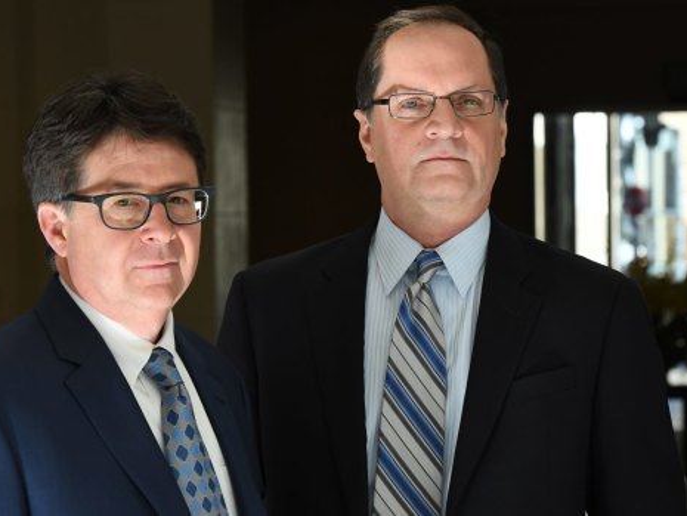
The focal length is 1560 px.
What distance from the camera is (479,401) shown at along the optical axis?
2286mm

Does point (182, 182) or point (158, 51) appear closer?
point (182, 182)

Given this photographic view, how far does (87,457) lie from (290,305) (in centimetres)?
78

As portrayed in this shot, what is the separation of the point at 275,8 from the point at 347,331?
789 centimetres

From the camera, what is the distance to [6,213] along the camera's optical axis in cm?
685

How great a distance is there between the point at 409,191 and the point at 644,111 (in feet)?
26.4

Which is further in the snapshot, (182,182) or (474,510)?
(474,510)

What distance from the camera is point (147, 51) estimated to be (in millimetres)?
6819

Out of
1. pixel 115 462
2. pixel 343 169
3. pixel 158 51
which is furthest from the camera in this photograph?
pixel 343 169

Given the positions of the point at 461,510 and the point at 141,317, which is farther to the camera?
the point at 461,510

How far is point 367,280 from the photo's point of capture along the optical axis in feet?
8.04

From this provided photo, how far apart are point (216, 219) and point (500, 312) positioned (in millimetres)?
4971

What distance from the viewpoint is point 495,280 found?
2368mm

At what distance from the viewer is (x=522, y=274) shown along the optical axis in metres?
2.39

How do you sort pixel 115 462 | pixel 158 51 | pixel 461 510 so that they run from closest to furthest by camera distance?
pixel 115 462 < pixel 461 510 < pixel 158 51

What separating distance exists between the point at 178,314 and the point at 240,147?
35.2 inches

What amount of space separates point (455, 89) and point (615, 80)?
8.03m

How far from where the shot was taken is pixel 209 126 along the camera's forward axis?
7014 millimetres

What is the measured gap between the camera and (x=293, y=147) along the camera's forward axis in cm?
1006

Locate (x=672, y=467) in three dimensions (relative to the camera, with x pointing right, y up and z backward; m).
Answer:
(0.50, -0.32, -2.34)

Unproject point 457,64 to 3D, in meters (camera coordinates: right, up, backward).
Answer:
(0.17, 0.29, -2.33)

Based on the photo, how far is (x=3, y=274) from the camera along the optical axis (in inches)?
271

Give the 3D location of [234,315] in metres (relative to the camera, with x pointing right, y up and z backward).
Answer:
(-0.18, -0.09, -2.51)
